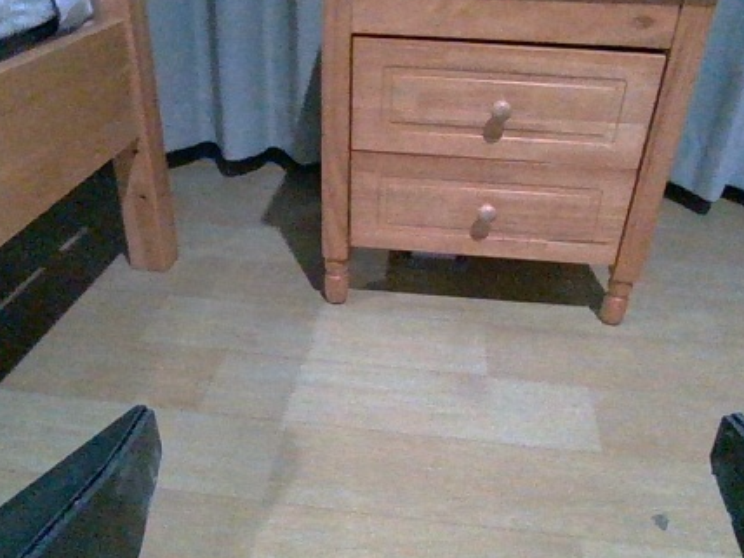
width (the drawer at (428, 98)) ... 14.1 centimeters.
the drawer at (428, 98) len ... 36.8 centimeters.
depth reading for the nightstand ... 84.2 centimeters.
